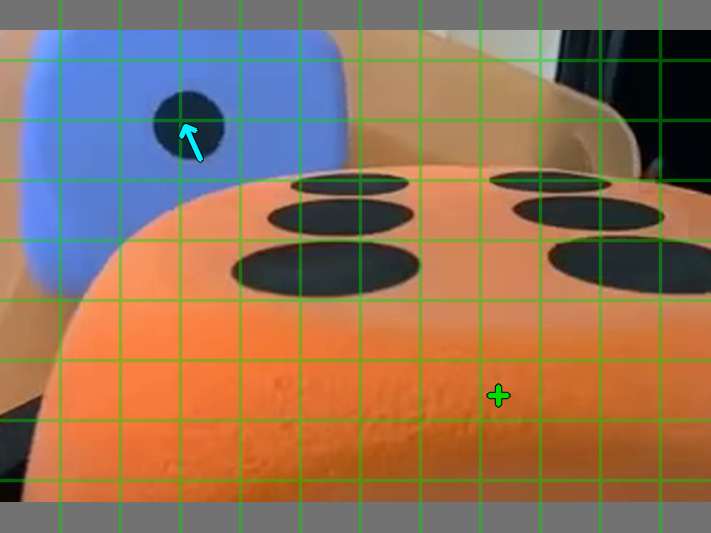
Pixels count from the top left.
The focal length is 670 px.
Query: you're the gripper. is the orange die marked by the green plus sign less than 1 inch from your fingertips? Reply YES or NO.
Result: NO
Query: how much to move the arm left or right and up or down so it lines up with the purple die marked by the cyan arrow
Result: left by 2.4 inches, up by 1.1 inches
